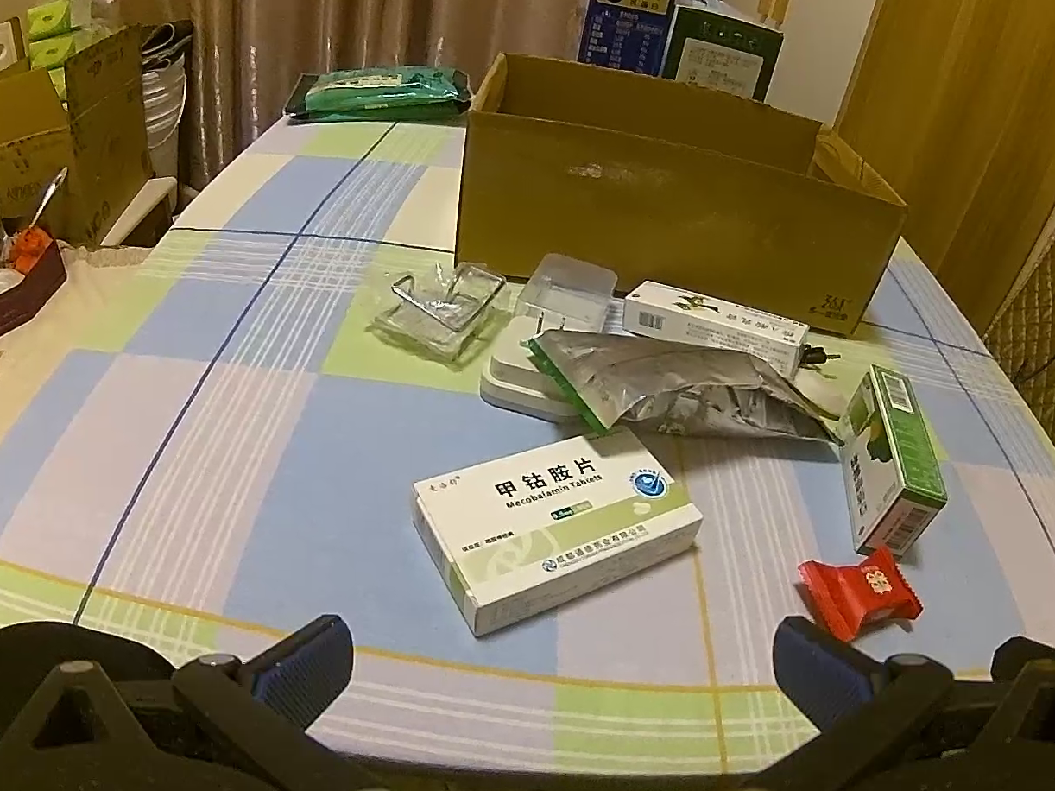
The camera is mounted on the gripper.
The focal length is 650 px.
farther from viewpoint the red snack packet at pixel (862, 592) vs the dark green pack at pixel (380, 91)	dark green pack
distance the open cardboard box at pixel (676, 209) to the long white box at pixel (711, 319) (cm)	8.6
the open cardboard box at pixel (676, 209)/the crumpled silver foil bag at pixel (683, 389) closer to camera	crumpled silver foil bag
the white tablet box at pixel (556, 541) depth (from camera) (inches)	10.9
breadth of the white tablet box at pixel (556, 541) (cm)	7.5
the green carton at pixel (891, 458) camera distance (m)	0.318
